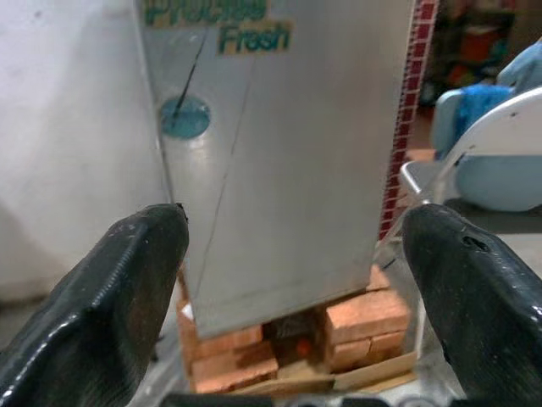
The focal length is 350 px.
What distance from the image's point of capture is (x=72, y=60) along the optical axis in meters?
0.853

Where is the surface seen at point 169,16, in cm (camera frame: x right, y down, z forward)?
(-13.9, -25.2, 46.1)

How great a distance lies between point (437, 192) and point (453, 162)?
9.5cm

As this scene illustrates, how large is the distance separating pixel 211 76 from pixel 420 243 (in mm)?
486

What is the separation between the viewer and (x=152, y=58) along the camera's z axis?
48.0 centimetres

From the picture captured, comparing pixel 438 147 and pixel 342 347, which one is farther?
pixel 438 147

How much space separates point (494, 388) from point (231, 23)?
0.522 metres

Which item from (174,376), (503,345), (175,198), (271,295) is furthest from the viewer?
(174,376)

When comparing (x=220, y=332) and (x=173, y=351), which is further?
(x=173, y=351)

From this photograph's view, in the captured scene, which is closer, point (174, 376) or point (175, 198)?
point (175, 198)

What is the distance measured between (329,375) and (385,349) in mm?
160

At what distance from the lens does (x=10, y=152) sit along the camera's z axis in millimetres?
901

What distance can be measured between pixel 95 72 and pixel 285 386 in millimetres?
933

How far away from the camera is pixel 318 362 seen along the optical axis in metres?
0.938

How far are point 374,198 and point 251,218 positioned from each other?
0.284 meters

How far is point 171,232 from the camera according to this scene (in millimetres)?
88

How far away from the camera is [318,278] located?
32.28 inches

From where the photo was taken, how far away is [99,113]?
3.008 feet

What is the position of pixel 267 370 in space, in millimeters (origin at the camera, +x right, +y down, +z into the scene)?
(-14, 425, 868)

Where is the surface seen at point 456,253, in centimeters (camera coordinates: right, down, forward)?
(4.1, 1.1, 7.5)

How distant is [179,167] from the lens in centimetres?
56.9

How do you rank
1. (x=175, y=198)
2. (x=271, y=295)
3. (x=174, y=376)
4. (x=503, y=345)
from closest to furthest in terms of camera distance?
(x=503, y=345) < (x=175, y=198) < (x=271, y=295) < (x=174, y=376)

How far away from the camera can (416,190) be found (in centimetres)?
91.1
